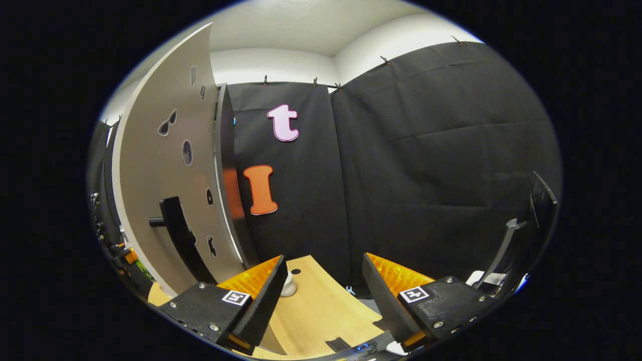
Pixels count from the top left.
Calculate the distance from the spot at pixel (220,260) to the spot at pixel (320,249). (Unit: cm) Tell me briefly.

They're about 91.7cm apart.

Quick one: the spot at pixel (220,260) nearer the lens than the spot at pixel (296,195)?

yes

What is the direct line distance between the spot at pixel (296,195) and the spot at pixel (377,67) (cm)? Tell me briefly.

Around 114.7cm.

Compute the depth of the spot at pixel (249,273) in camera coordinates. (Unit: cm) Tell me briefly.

Estimated at 10.1cm.

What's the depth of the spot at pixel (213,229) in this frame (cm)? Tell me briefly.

27.8cm, roughly.

